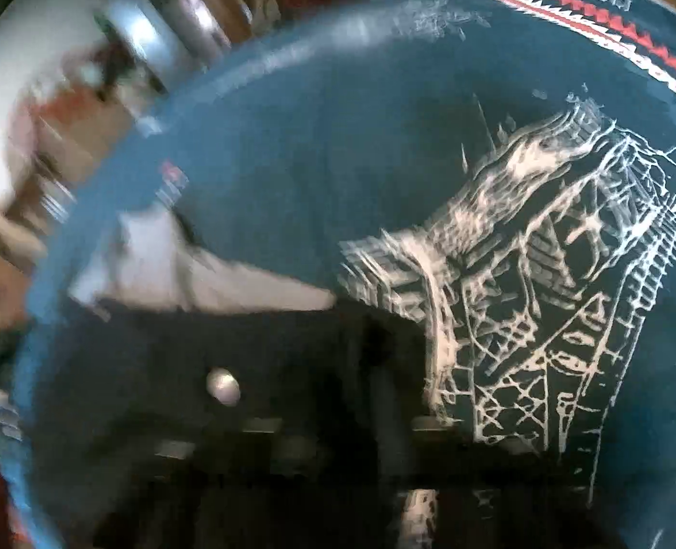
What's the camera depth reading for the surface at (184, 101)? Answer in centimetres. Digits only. 59.1
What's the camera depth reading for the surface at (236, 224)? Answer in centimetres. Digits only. 21.5
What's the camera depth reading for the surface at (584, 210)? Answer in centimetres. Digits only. 9.7
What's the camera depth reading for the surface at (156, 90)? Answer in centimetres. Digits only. 153.0
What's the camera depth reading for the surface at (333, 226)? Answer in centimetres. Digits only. 17.2
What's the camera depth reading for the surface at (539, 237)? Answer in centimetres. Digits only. 10.5
